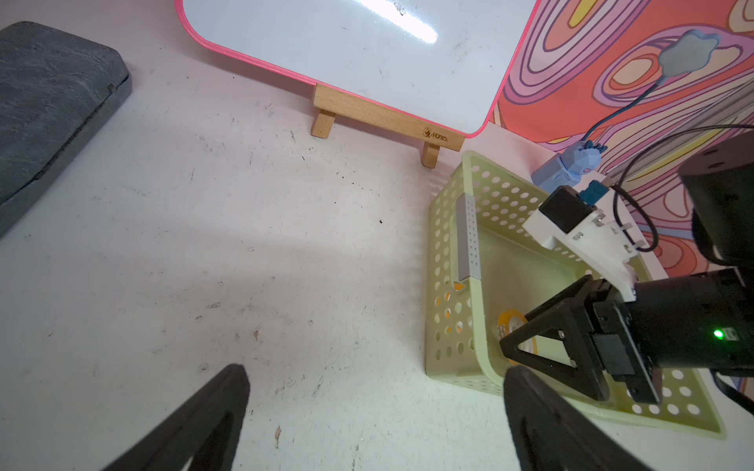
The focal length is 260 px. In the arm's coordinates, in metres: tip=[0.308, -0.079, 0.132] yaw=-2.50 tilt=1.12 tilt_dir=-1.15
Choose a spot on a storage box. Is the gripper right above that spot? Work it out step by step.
Storage box: pixel (444, 252)
Spot straight below the gripper: (306, 402)
Gap right in the image ≈ 0.110 m
Gap up in the image ≈ 0.121 m
Image right, in the arm's axes = (cos(yaw), sin(yaw)) = (cos(-2.50), sin(-2.50)) = (-0.801, -0.598)
Image up, in the arm's axes = (-sin(yaw), cos(yaw)) = (0.598, -0.801)
Move = gap right × image right + gap up × image up = 0.110 × (-0.801, -0.598) + 0.121 × (0.598, -0.801) = (-0.016, -0.163) m
New position = tip + move = (0.308, -0.079) + (-0.016, -0.163) = (0.292, -0.242) m
Distance to move = √((-0.016)² + (-0.163)²) = 0.164 m
Lined up (within 0.02 m)? 0.164 ≥ 0.02, so no
